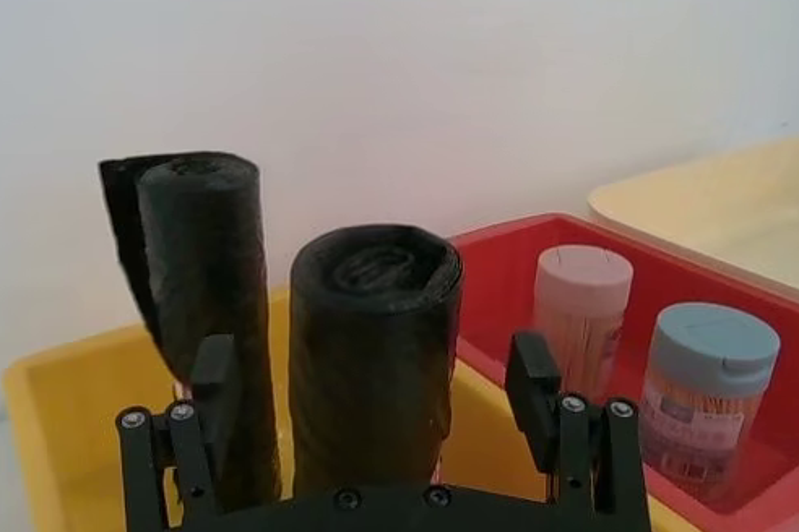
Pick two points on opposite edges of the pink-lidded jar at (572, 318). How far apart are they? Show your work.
Real size ≈ 4.5 cm
Opposite edges: (535, 311), (619, 328)
Apparent size = sqrt((619 - 535)^2 + (328 - 311)^2) = 86 px
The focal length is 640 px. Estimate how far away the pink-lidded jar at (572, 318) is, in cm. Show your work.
Distance = focal length * real size / apparent size = 640 * 4.5 / 86 = 33.5 cm
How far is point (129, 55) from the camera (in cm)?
31.5
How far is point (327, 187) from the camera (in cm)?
40.1
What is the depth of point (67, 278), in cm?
33.6
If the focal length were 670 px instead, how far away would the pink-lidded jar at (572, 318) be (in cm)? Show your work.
Distance = focal length * real size / apparent size = 670 * 4.5 / 86 = 35.1 cm
